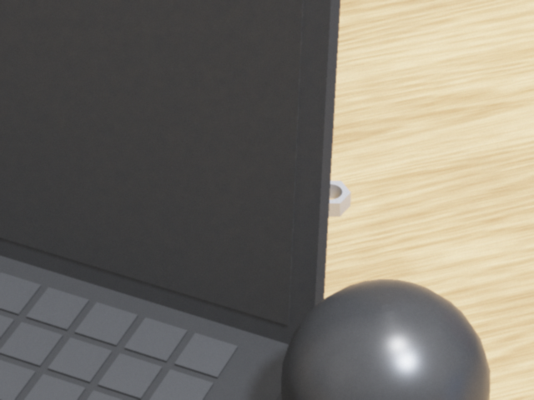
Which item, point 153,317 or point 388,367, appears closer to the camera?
point 388,367

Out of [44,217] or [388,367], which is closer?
[388,367]

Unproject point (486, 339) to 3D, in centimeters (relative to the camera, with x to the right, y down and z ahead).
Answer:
(7.6, 4.8, 77.3)

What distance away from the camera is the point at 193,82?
71.4 cm

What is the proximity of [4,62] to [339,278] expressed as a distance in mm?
146

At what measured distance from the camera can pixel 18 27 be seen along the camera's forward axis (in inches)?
28.88

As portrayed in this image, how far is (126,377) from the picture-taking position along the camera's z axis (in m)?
0.74

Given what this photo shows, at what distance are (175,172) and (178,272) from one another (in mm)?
41

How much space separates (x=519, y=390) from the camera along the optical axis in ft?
2.48

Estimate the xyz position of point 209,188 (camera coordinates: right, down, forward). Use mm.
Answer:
(-19, -4, 735)

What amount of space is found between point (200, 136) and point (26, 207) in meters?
0.08

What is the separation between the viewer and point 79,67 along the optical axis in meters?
0.73

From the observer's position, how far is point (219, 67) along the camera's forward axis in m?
0.71

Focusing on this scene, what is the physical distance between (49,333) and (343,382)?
126 millimetres

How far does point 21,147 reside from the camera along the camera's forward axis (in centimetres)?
76.1

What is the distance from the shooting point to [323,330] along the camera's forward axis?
0.69m

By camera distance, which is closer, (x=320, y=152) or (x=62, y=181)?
(x=320, y=152)

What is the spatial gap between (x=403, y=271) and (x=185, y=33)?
0.14 meters

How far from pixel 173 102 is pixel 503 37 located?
0.738 ft

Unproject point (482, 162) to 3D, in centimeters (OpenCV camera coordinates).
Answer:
(8.2, -1.4, 84.5)

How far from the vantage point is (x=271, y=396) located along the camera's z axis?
0.74 m
